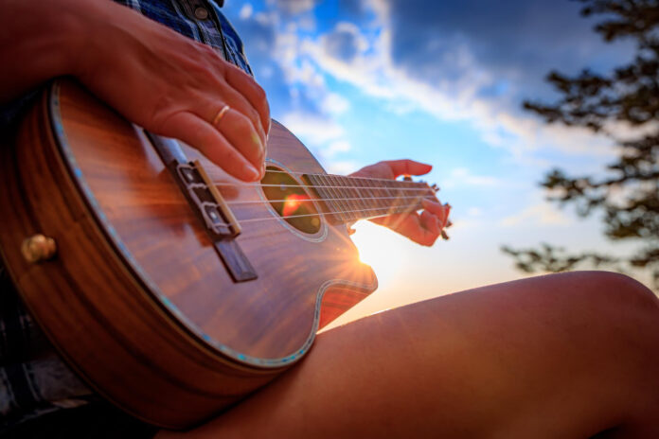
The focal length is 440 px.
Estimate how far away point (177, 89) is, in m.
0.244
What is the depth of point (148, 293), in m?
0.197
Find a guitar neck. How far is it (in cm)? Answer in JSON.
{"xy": [366, 196], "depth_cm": 52.2}
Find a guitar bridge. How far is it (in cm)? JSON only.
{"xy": [214, 217], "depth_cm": 26.0}
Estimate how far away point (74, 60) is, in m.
0.222
